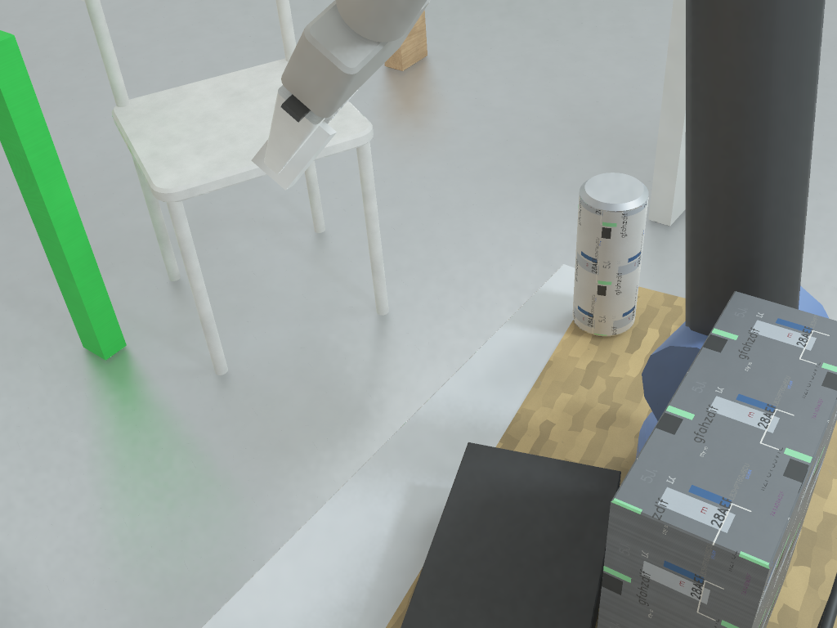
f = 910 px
What's the distance to the spot at pixel [685, 473] from the camera position?
Answer:
0.388 metres
I need to know which of the spot at pixel [73, 304] and the can seen at [609, 253] is farther from the camera.
Answer:
the spot at pixel [73, 304]
Are the camera and the spot at pixel [519, 474] separated by more than 0.3 metres? (Y/N)
Answer:
Y
Camera distance of the spot at pixel [705, 220]?
Answer:
0.502 metres
Checking: how far is the spot at pixel [474, 447] from my camera right now?
Answer:
0.623 metres
So how far away from us is the spot at pixel [604, 512] in this picture?
Answer:
0.575 metres
How much distance separates the camera from the spot at pixel [624, 17]?
Answer:
3.228 metres
need distance the can seen at [609, 253] to the spot at pixel [604, 512]
Answer:
0.225 metres
